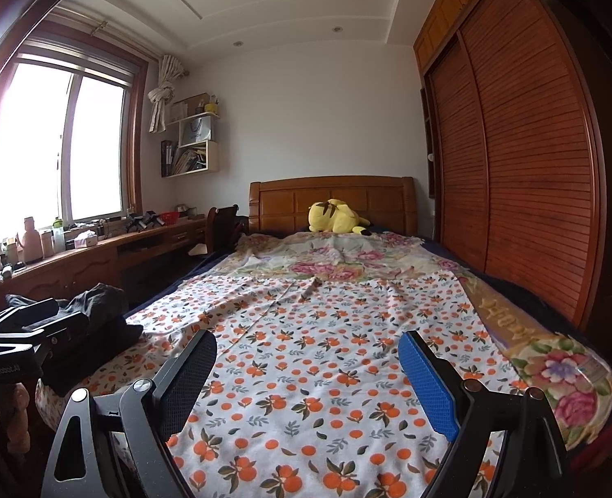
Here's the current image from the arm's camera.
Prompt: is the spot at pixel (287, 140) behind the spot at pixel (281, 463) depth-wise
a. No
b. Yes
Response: b.

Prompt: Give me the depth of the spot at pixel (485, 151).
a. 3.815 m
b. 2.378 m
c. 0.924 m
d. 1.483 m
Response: c.

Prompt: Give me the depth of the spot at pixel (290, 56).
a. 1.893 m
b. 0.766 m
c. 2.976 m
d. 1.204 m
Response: a.

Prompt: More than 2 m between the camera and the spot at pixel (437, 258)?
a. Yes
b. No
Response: b.

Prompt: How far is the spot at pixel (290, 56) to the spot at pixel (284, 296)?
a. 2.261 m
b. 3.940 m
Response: a.

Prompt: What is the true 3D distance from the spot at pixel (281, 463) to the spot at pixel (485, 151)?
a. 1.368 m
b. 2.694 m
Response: a.

